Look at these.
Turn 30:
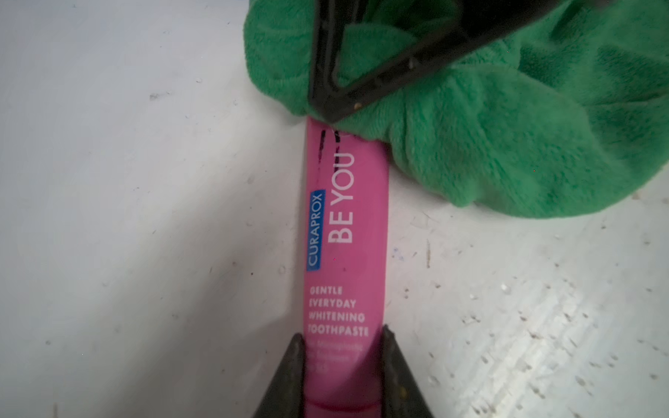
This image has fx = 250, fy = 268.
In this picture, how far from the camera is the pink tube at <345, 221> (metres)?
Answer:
0.093 m
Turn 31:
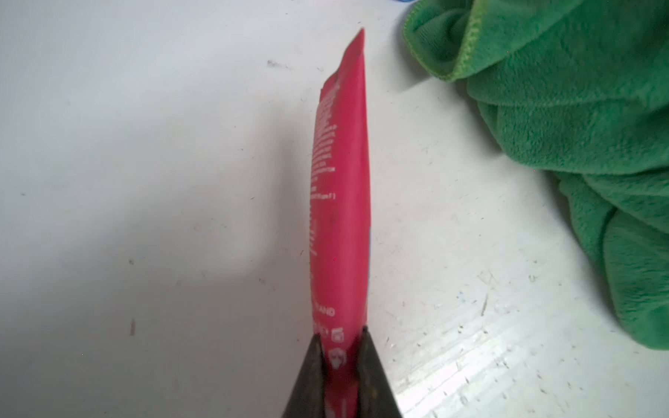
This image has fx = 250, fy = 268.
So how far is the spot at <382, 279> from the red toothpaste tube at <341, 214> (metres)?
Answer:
0.072 m
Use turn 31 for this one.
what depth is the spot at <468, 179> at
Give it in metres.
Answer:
0.146 m
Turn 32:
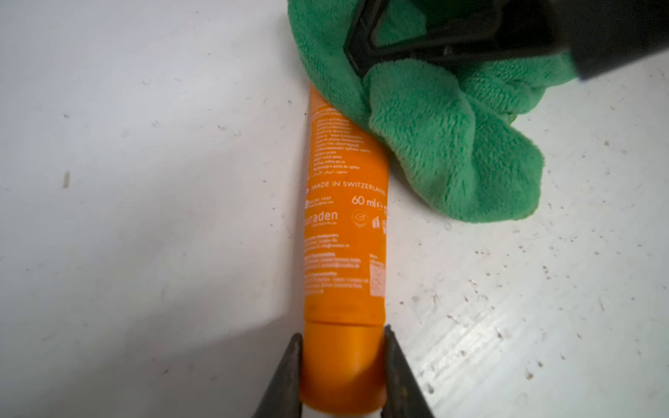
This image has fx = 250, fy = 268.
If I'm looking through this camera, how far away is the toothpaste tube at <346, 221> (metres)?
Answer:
0.092 m
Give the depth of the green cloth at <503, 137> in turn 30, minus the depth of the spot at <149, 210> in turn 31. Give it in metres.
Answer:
-0.063 m
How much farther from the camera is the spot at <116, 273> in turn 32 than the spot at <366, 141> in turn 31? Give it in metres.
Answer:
0.021 m
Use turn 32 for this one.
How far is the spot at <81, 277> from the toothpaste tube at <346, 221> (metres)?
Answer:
0.108 m
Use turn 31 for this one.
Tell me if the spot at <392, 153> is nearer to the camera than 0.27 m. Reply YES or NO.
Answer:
YES
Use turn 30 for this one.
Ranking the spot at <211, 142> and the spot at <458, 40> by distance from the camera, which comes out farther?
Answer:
The spot at <211, 142>
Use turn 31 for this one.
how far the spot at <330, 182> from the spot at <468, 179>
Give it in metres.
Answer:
0.104 m
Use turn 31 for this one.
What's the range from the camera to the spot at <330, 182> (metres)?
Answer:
0.080 m
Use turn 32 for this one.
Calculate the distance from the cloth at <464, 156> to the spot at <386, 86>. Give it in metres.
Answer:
0.039 m
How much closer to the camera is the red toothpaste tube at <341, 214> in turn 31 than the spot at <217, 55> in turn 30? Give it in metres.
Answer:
0.080 m
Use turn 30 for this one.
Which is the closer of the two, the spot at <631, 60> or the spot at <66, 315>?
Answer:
The spot at <631, 60>
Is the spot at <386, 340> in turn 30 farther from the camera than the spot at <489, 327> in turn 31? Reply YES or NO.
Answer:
NO
